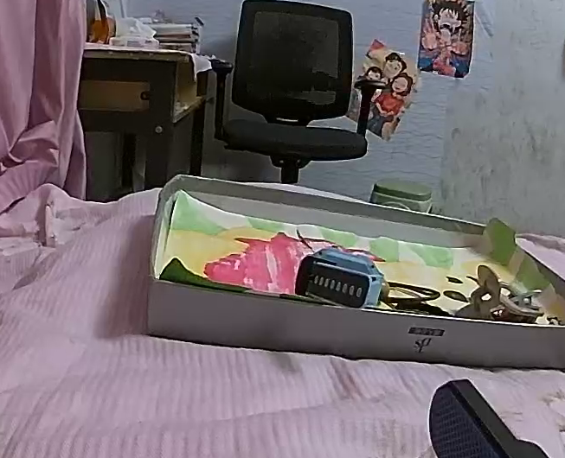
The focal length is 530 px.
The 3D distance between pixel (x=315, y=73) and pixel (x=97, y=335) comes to 1.86 m.
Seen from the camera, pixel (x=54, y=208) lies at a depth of 0.80 m.
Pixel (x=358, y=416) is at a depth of 0.21 m.
